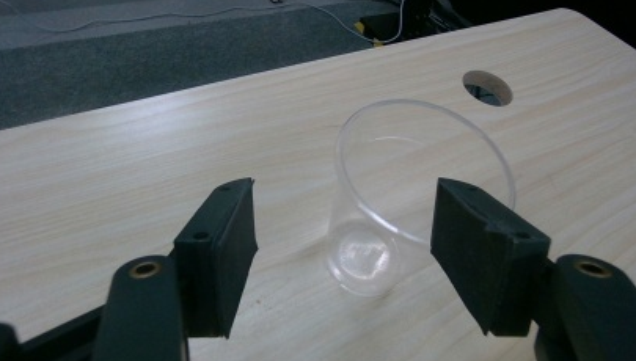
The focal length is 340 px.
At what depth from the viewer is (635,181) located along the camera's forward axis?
0.917 ft

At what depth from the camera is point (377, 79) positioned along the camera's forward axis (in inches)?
11.99

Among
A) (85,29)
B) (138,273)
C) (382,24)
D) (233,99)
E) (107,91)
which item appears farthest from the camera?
(382,24)

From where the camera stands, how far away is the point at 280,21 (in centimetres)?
145.7

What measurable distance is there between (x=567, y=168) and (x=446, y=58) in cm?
14.9

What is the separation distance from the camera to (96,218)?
195mm

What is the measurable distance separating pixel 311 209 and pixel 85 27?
1.464 m

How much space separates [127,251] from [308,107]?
162mm

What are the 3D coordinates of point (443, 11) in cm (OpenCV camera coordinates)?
(53.0, -71.2, 142.8)

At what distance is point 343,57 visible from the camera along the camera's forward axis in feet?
1.033

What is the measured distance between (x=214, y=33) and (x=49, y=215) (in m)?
1.324

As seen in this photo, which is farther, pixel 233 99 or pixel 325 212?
pixel 233 99

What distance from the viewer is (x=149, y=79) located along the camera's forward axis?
1.157 m

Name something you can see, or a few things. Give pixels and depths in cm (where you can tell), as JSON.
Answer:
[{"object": "wooden table", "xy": [104, 187], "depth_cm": 20.7}, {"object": "clear plastic cup", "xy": [394, 187]}]

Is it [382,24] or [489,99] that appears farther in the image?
[382,24]

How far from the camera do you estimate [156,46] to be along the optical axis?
125.5cm

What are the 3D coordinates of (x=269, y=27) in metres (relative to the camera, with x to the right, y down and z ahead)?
(-0.203, -0.638, 1.418)

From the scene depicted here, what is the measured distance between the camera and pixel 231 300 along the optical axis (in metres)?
0.080
